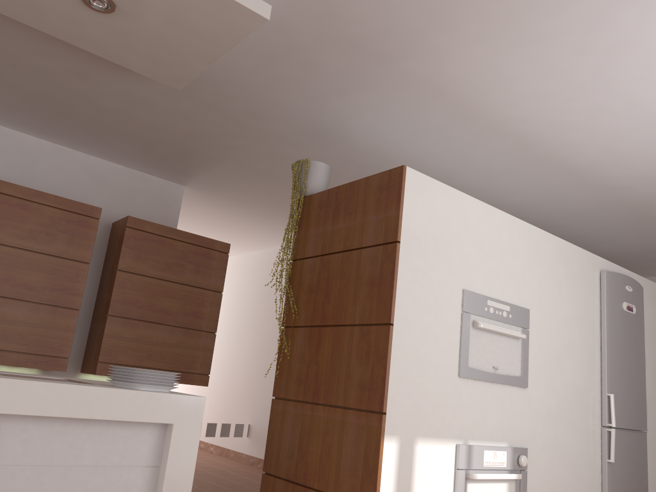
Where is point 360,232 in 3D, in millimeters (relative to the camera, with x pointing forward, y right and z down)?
(2969, 172, -69)

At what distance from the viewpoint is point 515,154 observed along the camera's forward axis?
3.71 m

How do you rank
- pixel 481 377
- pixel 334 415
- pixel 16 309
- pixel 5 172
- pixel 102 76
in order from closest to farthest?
1. pixel 334 415
2. pixel 481 377
3. pixel 102 76
4. pixel 16 309
5. pixel 5 172

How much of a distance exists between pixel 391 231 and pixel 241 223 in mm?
3527

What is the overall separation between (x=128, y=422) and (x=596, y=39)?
2.47 m

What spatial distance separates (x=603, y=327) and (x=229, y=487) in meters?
3.21

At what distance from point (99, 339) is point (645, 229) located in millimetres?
4515

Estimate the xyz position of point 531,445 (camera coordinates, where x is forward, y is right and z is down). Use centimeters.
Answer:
(322, 115, 113)

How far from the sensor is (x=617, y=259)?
5.80 meters

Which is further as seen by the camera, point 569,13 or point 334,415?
point 334,415

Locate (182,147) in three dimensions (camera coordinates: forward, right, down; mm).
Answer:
(4232, -1086, -733)

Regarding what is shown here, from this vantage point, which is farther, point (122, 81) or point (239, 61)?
point (122, 81)

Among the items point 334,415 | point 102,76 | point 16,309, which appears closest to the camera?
point 334,415

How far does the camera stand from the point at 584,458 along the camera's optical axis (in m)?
3.56

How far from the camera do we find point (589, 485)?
3.55 meters

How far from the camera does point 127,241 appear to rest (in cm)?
433

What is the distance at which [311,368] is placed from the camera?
3.02 metres

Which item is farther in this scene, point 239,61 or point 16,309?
point 16,309

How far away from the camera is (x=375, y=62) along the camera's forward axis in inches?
113

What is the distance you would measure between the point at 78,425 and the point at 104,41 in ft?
5.95

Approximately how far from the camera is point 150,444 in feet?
6.38

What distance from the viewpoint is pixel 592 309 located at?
12.7ft

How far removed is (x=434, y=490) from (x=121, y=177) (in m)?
3.48
